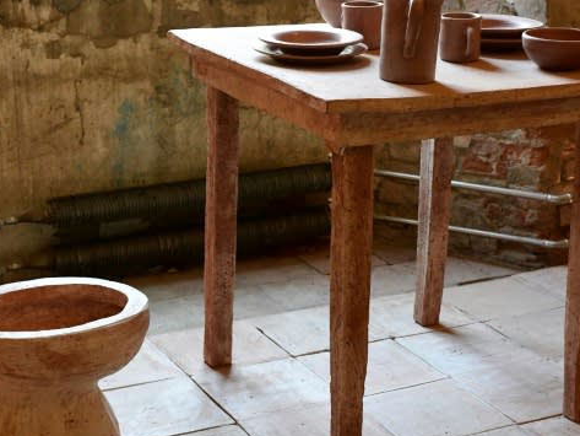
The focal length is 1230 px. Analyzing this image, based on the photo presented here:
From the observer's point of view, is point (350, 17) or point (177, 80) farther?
point (177, 80)

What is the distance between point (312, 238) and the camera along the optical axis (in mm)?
5314

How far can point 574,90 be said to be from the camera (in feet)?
10.1

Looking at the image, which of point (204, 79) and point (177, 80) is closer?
point (204, 79)

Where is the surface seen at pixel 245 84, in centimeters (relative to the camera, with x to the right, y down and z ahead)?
(-12, -36, 331)

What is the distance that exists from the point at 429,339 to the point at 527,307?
0.46 m

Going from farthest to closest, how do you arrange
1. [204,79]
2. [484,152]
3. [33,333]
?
[484,152] > [204,79] > [33,333]

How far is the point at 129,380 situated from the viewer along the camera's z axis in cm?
369

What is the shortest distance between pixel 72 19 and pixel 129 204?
74 cm

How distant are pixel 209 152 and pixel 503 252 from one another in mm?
1705

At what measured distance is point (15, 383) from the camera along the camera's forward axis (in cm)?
302

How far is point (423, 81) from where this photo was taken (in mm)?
3011

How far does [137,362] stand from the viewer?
12.5 ft

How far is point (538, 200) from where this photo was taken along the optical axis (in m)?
4.72

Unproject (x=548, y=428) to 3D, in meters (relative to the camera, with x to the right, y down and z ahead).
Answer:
(0.72, 0.58, 3.40)

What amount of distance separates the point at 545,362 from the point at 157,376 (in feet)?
3.91

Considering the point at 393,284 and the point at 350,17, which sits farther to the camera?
the point at 393,284

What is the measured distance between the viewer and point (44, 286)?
3.36 m

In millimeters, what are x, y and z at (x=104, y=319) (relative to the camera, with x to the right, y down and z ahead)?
(-455, 250, 3059)

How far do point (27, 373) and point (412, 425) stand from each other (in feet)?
3.53

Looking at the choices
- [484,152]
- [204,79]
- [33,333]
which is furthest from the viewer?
[484,152]

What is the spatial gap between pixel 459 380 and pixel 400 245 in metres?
1.62

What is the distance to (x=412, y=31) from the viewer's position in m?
2.98
